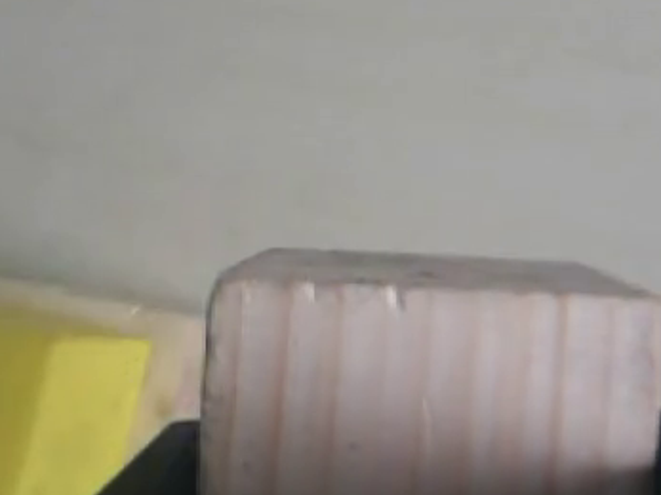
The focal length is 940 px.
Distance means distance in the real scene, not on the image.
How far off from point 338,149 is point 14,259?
0.138m

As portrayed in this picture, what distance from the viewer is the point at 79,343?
245 millimetres

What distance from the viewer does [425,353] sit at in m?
0.096

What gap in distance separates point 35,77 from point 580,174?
0.227 meters

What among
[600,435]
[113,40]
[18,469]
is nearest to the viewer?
[600,435]

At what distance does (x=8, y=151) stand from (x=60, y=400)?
0.613 feet

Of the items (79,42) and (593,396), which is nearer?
(593,396)

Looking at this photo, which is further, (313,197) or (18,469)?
(313,197)

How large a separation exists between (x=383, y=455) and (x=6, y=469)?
16.2 cm

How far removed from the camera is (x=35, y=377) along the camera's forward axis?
233 mm

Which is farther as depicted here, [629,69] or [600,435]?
[629,69]

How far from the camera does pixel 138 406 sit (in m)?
0.285

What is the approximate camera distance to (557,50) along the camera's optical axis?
360 mm

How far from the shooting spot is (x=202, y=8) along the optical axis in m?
0.394

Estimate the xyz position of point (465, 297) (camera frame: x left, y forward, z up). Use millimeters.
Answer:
(-14, 96, -5)

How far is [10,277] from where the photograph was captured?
39.1cm

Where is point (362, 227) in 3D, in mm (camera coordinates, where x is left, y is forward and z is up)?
(-13, 367, 8)

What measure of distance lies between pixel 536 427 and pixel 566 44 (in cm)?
29.0

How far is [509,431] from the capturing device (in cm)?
9.6

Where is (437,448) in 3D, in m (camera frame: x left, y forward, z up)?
(-0.011, 0.096, -0.020)

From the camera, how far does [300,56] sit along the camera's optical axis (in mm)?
382

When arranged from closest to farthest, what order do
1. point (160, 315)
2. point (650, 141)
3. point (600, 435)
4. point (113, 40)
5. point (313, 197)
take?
point (600, 435) → point (160, 315) → point (650, 141) → point (313, 197) → point (113, 40)

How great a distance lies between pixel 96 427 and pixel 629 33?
0.788ft
